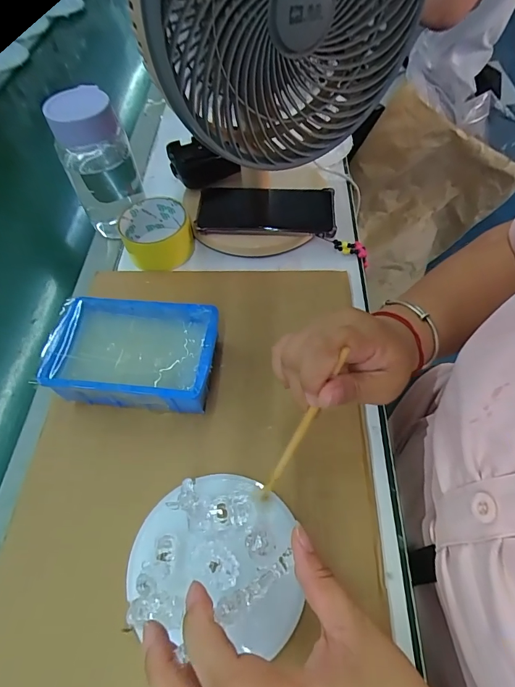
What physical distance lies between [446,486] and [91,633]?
10.86 inches

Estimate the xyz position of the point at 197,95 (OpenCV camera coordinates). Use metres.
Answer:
(-0.055, -0.228, 0.356)

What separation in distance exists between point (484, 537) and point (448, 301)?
200 millimetres

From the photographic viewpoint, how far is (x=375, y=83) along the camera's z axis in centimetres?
34.2

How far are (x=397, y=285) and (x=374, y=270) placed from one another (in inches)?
3.17

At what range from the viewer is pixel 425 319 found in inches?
12.15

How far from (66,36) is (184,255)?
983 millimetres

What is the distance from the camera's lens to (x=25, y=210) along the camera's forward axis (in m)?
0.95

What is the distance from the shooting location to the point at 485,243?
0.36 meters

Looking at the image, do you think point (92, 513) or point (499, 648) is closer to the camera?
point (499, 648)

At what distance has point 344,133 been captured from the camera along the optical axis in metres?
0.36

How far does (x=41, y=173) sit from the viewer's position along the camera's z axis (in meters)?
0.92

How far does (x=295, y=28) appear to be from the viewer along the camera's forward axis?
281 millimetres

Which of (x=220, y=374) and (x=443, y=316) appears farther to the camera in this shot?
(x=220, y=374)

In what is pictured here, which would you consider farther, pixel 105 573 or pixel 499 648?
pixel 105 573

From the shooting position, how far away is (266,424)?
353 mm

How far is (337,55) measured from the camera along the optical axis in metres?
0.32

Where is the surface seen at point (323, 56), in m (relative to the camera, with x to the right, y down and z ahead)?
(0.053, -0.229, 0.309)

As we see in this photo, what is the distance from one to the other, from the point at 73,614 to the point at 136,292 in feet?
1.02

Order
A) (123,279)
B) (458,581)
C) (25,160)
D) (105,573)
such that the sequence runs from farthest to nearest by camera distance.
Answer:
(25,160), (123,279), (105,573), (458,581)

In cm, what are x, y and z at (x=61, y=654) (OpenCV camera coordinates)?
(-14.1, 22.4, 27.9)

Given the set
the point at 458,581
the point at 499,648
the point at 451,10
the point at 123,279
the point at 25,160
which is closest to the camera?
the point at 499,648

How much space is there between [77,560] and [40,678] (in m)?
0.07
